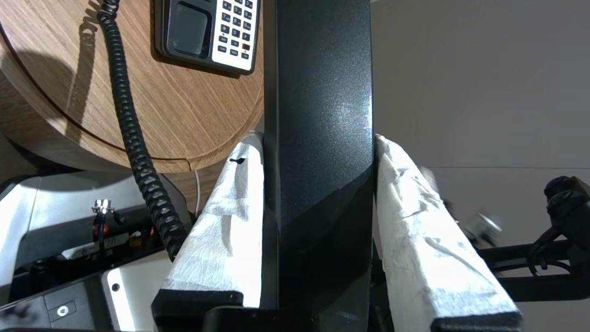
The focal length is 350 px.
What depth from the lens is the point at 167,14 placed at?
15.54 inches

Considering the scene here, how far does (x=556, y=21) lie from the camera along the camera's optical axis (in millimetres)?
788

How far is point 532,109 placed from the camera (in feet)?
2.63

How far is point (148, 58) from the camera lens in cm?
41.1

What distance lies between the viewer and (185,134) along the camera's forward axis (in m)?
0.48

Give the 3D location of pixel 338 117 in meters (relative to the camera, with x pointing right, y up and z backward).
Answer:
(0.012, 0.013, -0.100)

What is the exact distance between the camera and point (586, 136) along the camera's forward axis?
2.434 feet

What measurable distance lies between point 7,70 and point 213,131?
26.2 cm

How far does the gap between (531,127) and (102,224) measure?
93.4 cm

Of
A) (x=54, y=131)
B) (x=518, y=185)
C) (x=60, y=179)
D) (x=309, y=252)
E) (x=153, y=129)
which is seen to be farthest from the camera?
(x=518, y=185)

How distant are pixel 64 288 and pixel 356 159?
49.4 cm

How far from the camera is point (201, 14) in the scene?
42.5 centimetres

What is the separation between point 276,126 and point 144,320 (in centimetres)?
49.0

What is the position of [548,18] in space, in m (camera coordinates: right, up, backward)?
(0.568, 0.330, -0.799)

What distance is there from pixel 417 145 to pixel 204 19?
2.264ft

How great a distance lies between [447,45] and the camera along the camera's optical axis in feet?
3.03

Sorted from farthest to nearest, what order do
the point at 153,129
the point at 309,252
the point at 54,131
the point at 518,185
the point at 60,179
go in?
the point at 518,185 > the point at 60,179 > the point at 153,129 > the point at 54,131 > the point at 309,252

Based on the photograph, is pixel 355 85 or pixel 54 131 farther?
pixel 54 131

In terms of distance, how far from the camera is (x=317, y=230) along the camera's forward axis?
0.325 feet

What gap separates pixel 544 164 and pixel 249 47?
0.69 m

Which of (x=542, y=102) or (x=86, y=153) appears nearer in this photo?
(x=86, y=153)

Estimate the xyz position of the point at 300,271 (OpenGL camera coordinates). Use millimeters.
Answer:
(2, -30, -99)
